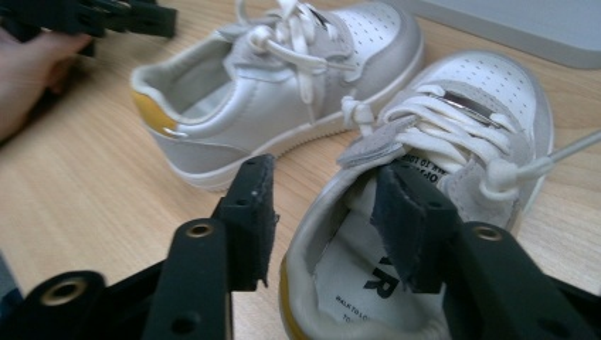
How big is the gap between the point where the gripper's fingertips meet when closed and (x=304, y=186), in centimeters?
6.3

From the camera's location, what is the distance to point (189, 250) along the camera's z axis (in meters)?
0.06

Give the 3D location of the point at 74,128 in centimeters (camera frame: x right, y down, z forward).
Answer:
(-19.1, -3.5, 25.9)

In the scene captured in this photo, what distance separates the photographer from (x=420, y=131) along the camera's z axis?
99 millimetres

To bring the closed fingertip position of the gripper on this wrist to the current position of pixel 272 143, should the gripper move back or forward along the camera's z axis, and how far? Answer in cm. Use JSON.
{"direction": "forward", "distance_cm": 5.3}

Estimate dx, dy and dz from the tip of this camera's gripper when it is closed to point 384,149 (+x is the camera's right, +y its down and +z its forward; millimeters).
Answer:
(17, -13, -19)

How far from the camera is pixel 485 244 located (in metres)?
0.06

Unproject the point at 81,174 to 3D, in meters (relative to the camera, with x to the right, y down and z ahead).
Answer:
(-0.165, 0.004, 0.230)

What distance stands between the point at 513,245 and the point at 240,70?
4.78 inches

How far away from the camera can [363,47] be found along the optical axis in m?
0.16

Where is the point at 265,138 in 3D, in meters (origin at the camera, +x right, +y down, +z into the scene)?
(-0.018, -0.016, 0.159)

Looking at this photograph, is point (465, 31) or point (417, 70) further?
point (465, 31)

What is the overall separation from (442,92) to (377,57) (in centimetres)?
4.8

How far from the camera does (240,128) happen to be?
0.480 ft

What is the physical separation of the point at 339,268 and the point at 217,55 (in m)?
0.12

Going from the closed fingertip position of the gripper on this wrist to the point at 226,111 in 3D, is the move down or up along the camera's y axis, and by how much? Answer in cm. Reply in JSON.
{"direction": "up", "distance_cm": 3.3}

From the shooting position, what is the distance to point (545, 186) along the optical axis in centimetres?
14.2

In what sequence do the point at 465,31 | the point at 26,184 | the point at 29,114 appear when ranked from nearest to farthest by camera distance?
the point at 465,31, the point at 26,184, the point at 29,114

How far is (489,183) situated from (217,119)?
0.11 metres

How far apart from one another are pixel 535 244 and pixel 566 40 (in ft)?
0.37

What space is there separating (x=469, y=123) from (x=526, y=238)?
6.4cm

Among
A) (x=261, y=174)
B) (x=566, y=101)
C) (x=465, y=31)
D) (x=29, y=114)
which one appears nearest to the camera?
(x=261, y=174)

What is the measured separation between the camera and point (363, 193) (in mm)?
106

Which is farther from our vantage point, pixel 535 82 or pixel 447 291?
pixel 535 82

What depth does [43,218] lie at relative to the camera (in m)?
0.22

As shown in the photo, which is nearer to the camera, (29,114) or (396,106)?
(396,106)

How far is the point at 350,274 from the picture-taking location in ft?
0.39
